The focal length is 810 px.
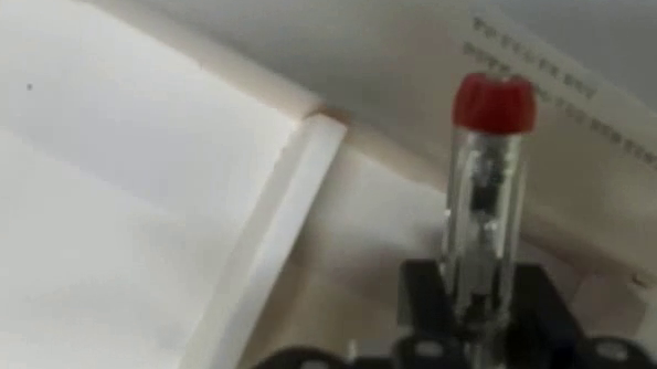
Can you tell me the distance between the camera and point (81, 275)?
17.9cm

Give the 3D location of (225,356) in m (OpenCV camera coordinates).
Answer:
(-0.024, 0.040, 0.186)

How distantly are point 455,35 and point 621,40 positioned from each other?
0.067 meters

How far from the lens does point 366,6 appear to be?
169 millimetres

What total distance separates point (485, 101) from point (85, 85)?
8.6 cm

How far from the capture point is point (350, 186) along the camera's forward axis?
0.637 ft

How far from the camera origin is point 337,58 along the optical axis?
0.551 ft

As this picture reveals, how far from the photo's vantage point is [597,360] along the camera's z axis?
0.407 feet

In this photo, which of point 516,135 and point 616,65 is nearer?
point 516,135

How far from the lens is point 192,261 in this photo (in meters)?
0.186

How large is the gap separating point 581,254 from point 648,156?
0.028 m

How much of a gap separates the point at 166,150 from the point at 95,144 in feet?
0.050

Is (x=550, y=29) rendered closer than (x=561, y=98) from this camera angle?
No

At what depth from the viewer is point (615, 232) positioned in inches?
7.42

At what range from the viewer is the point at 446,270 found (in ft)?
0.514

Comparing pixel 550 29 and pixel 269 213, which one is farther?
pixel 550 29

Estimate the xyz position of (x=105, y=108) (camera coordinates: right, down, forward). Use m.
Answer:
(-0.049, -0.016, 0.178)

